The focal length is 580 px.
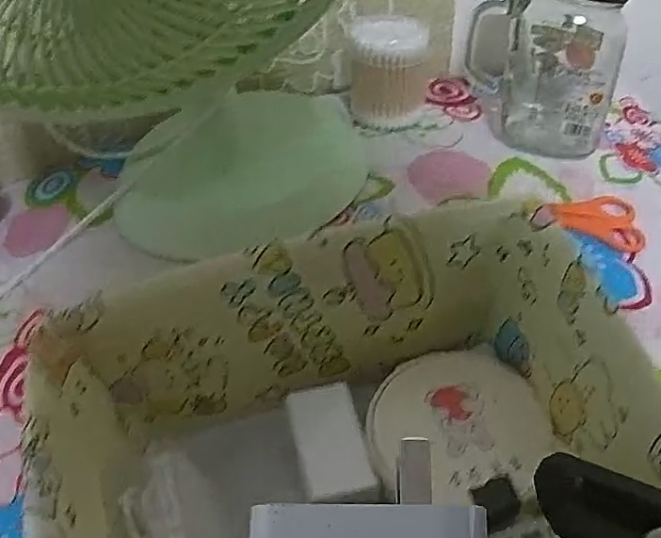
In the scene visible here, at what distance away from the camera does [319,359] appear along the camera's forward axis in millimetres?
237

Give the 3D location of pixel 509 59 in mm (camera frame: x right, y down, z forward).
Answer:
(117, -150, 368)

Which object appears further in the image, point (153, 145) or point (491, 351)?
point (153, 145)

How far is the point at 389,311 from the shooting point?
22.9 centimetres

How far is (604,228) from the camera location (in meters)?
0.344

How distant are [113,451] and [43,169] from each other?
0.330m

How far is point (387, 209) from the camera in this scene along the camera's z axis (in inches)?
14.19

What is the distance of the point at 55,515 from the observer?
14.5 centimetres

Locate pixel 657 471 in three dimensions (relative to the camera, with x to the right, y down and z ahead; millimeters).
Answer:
(102, 57, 150)

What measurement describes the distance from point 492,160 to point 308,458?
0.890 feet

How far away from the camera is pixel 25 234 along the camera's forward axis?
1.267 ft

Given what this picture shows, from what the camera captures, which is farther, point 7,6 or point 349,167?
point 349,167

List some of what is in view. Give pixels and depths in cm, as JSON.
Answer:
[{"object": "storage box", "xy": [260, 293], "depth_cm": 20.6}]

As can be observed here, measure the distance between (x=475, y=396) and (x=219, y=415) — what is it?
11.1cm

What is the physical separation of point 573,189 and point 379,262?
22.4cm

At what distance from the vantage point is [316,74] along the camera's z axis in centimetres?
46.5

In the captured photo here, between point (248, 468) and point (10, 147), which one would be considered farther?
point (10, 147)

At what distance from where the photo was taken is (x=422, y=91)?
415 mm
